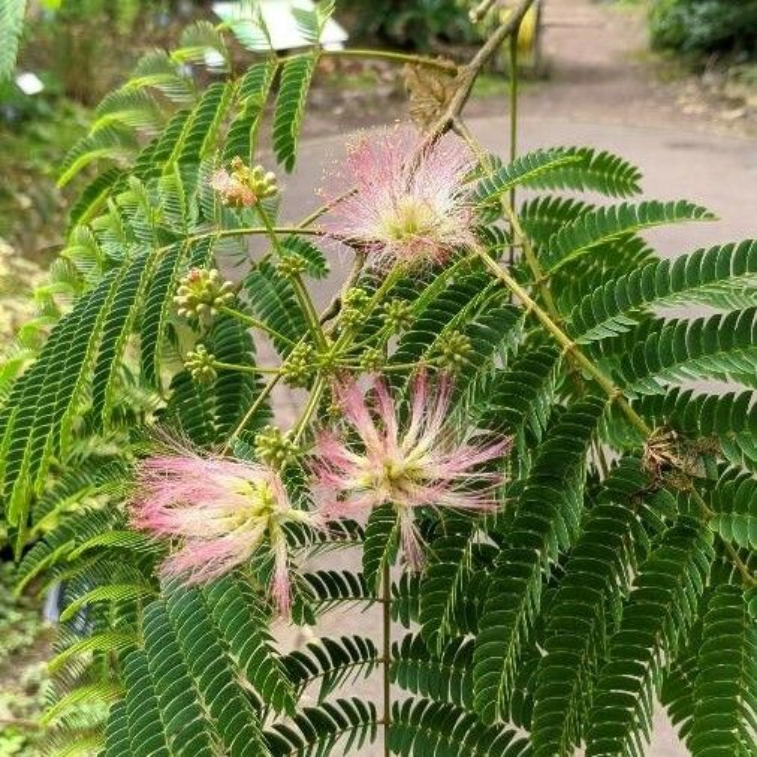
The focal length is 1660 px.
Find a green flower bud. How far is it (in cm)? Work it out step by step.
Location: (202, 293)
Edges: (177, 305), (229, 282)
Size in pixels = √((229 - 177)² + (305 - 282)²) = 57 px
True size ≈ 1.7 cm
Distance = focal length × true size / size in pixels = 1660 × 1.7 / 57 = 49.5 cm
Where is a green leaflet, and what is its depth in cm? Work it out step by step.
Location: (531, 554)
Edges: (480, 715), (582, 401)
Size in pixels = √((582 - 480)² + (715 - 401)²) = 330 px
True size ≈ 9.2 cm
Distance = focal length × true size / size in pixels = 1660 × 9.2 / 330 = 46.3 cm
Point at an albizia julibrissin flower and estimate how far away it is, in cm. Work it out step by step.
Location: (403, 460)
Edges: (316, 452), (501, 476)
Size in pixels = √((501 - 316)² + (476 - 452)²) = 187 px
True size ≈ 5.2 cm
Distance = focal length × true size / size in pixels = 1660 × 5.2 / 187 = 46.2 cm
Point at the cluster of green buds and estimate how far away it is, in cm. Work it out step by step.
Location: (244, 184)
Edges: (211, 184), (277, 186)
Size in pixels = √((277 - 211)² + (186 - 184)²) = 66 px
True size ≈ 2.0 cm
Distance = focal length × true size / size in pixels = 1660 × 2.0 / 66 = 50.3 cm
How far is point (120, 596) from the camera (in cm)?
51.2
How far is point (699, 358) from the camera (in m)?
0.472
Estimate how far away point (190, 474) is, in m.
0.478
